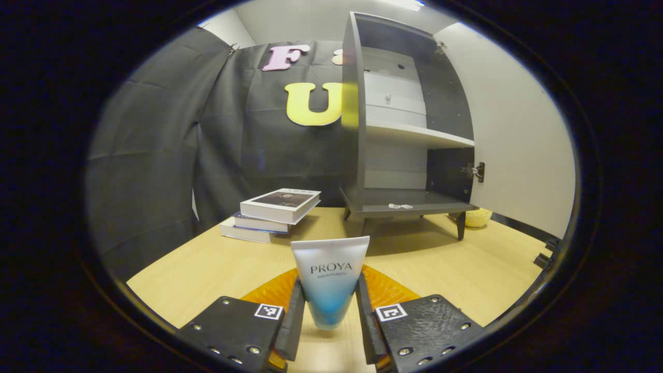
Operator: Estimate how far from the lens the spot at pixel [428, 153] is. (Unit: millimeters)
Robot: 606mm.
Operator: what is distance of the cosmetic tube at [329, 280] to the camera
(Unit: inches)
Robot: 3.7in.
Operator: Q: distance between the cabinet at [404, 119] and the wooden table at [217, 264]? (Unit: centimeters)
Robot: 85.6cm.
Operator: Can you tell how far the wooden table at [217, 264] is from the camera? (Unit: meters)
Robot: 0.281m.
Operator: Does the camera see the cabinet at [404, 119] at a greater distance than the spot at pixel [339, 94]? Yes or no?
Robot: No.
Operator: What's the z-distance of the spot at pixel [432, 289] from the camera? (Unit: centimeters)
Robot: 22.4cm.
